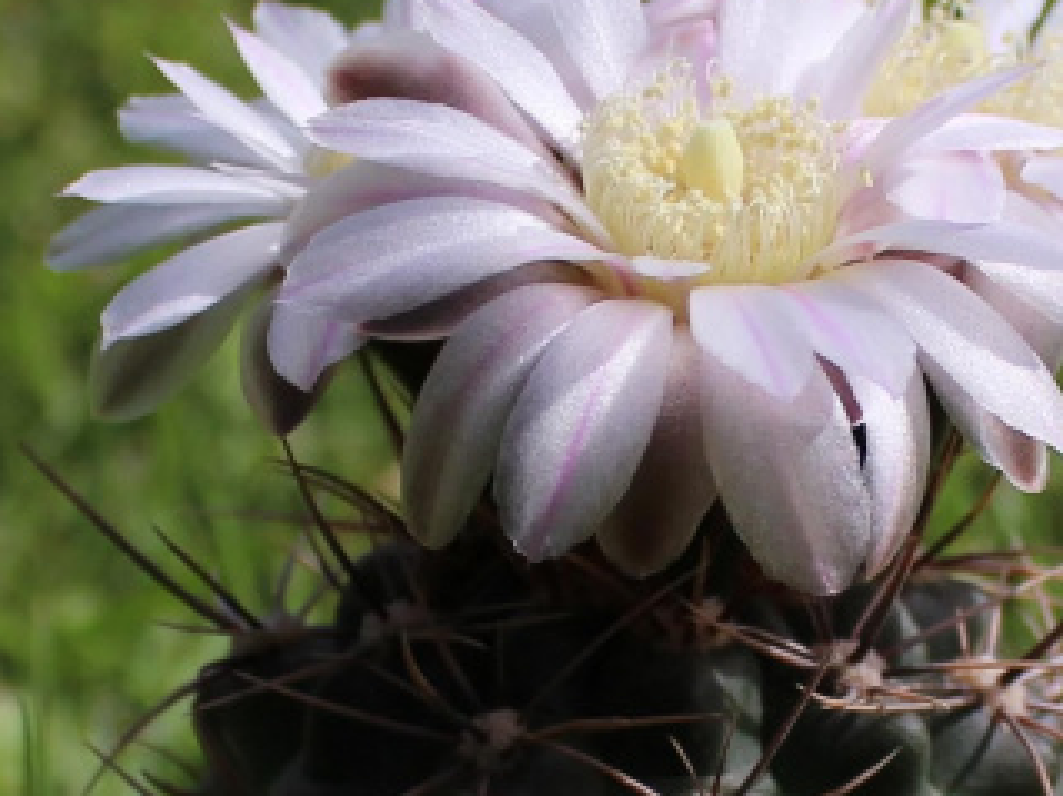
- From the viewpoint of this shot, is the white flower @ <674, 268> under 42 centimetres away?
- yes
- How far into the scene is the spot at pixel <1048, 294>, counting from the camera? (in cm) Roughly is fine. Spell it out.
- twenty-two centimetres
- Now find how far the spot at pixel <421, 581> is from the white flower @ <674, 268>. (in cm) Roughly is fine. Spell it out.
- three centimetres
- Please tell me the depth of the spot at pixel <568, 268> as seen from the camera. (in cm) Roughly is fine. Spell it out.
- twenty-two centimetres
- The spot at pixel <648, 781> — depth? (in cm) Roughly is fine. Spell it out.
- twenty-three centimetres
